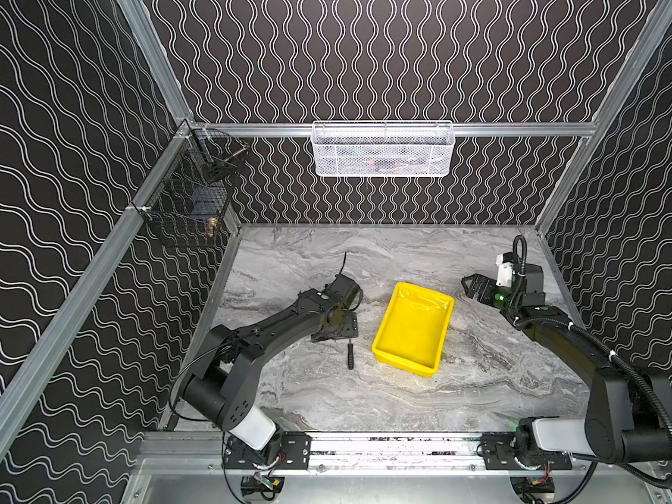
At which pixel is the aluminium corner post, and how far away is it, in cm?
(590, 145), 97.2 cm
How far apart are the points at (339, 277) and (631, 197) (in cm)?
77.4
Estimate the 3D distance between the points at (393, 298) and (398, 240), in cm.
31.1
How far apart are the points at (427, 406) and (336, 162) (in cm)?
69.9
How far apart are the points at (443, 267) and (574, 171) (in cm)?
51.9
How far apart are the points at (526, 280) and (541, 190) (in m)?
0.606
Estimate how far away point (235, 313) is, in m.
1.000
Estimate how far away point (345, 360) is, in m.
0.901
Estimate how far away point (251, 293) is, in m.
1.045
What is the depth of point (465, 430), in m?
0.798
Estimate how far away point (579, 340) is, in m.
0.545
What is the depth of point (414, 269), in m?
1.104
